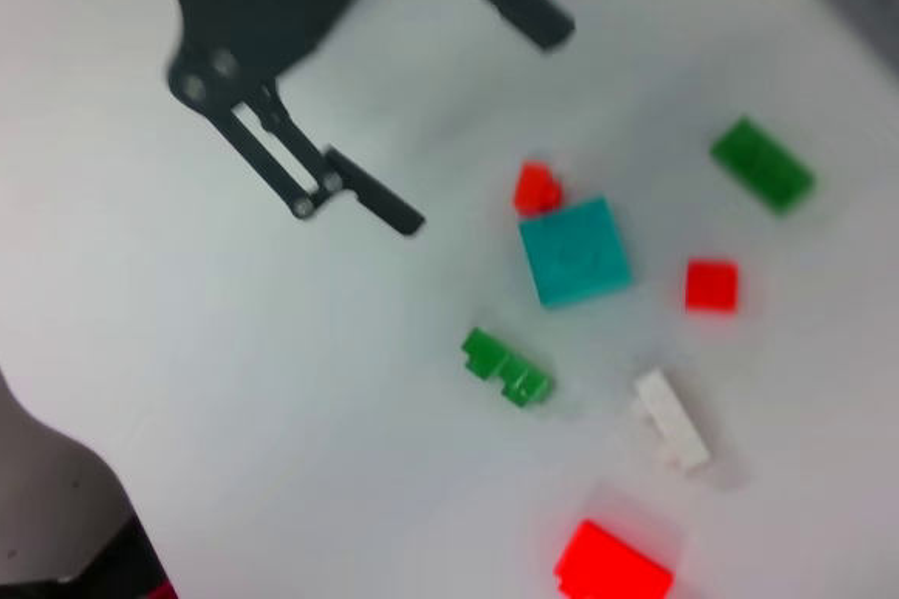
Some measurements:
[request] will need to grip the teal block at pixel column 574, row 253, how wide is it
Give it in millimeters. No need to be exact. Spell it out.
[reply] thirty-two millimetres
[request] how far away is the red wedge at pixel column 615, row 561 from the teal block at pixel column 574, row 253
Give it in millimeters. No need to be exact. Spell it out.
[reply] ninety-nine millimetres
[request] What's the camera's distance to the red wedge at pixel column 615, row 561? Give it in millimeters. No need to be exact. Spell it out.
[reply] two hundred eighty-nine millimetres
